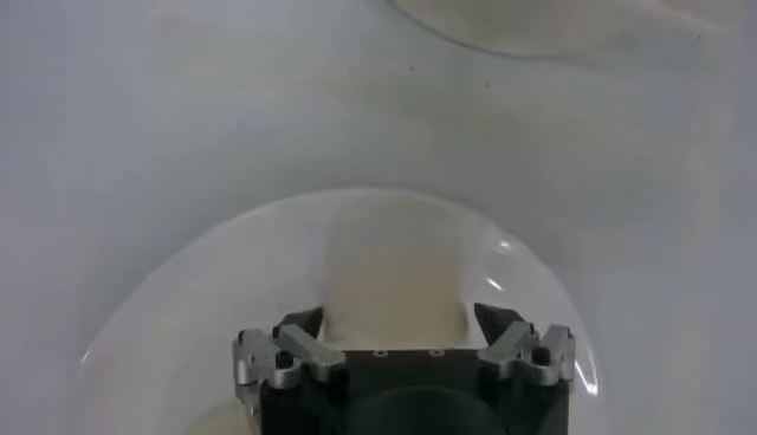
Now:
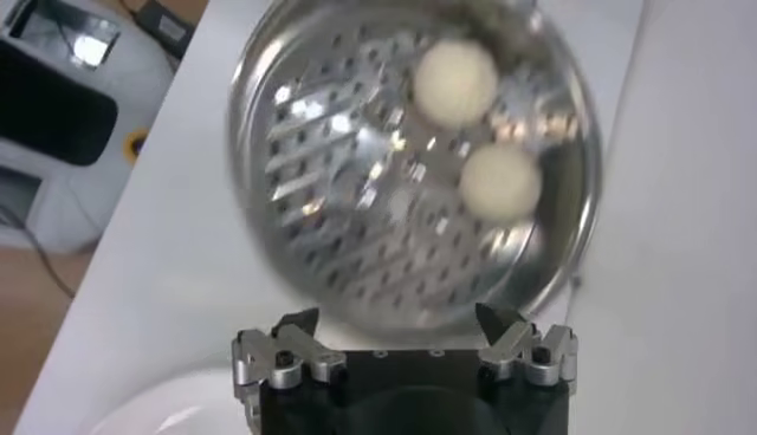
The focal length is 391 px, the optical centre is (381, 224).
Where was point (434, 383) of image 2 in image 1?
on the gripper
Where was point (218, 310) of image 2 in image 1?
[279, 101]
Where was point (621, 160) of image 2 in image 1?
out of view
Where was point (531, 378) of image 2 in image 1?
on the gripper
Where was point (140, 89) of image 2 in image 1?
out of view
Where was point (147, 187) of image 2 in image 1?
out of view
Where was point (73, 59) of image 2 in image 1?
out of view
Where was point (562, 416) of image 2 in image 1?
on the gripper
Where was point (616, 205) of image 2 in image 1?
out of view
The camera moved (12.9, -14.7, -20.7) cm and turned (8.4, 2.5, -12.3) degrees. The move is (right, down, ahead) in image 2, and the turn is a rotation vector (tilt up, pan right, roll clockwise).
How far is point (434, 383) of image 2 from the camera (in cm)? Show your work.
In image 1: it moves with the camera, so can't triangulate
Estimated depth ~ 14.6 cm
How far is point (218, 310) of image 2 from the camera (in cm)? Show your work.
In image 1: (279, 101)
Lens distortion: small
Without the rotation = (279, 101) rotated by (-8.4, -2.5, 12.3) degrees = (287, 140)
Parallax in y = 140 - 310 = -170 px
Pixels from centre = 140 - 224 = -84 px
Depth = (focal length * move down - pixels from centre * move ahead) / parallax = (391 * (-14.7) - (-84) * (-20.7)) / (-170) = (-5747.7 - 1738.8) / (-170) = -7486.5 / (-170) = 44.0 cm
